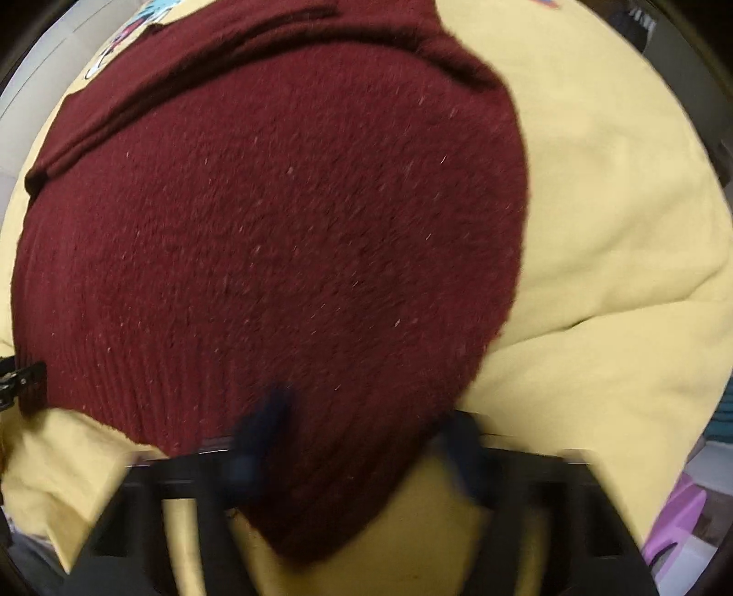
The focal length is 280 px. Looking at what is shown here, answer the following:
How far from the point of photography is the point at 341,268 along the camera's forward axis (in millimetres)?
98

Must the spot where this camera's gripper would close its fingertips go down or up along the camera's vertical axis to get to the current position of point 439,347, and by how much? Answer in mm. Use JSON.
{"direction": "up", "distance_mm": 25}

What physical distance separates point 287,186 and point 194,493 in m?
0.108

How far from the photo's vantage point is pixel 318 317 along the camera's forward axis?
0.098 m

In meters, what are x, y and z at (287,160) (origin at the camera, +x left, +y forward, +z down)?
(0.030, 0.100, -0.062)

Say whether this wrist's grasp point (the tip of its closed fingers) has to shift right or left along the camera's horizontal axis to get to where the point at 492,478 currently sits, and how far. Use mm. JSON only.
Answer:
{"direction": "right", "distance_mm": 37}

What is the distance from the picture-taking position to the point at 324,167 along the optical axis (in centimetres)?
10.0

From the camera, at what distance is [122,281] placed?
10.1 centimetres

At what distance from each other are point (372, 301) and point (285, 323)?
32 mm

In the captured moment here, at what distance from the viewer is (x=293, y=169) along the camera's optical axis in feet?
0.329

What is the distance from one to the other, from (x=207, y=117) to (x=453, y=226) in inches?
5.34

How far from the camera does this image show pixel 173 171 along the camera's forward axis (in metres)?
0.104

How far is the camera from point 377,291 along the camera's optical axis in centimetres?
9.8

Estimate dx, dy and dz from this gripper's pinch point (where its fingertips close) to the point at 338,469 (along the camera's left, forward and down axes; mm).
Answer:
(10, -33, 23)

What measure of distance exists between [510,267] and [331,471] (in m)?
0.103

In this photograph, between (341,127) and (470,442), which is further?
(341,127)

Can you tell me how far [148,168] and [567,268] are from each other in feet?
0.678

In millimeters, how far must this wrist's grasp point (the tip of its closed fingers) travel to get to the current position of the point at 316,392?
38

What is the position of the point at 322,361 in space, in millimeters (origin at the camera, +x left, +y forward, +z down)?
(14, 97, 17)

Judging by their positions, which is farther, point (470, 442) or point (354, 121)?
point (354, 121)

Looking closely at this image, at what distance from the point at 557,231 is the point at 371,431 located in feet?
0.350

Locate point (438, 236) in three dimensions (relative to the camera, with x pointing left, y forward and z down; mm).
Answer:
(-28, 98, -28)

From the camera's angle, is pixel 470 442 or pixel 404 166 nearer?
pixel 470 442

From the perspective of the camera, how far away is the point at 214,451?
2.80 inches

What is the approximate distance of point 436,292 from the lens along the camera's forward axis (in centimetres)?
9.7
